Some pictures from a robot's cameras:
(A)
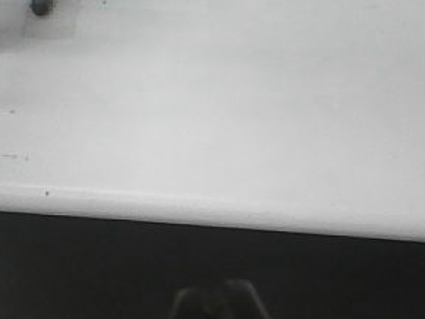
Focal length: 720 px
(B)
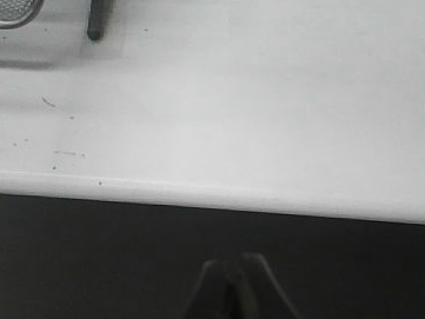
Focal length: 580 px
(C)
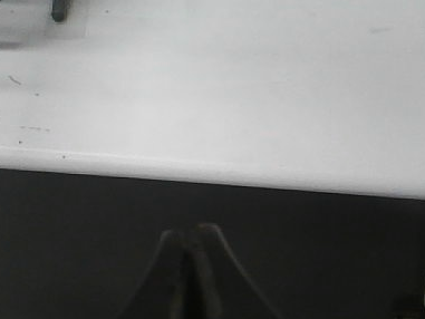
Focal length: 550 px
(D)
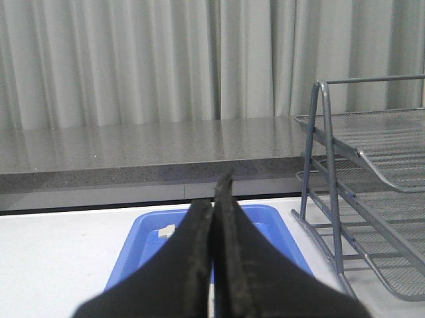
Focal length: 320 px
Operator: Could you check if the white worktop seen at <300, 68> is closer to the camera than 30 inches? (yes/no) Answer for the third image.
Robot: Yes
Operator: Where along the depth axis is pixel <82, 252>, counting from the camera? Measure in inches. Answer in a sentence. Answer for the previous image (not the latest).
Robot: The scene depth at pixel <82, 252> is 42.0 inches.
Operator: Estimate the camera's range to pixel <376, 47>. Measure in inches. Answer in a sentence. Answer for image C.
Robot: From the lens, pixel <376, 47> is about 16.2 inches away.
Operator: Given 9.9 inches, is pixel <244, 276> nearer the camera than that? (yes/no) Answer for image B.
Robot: Yes
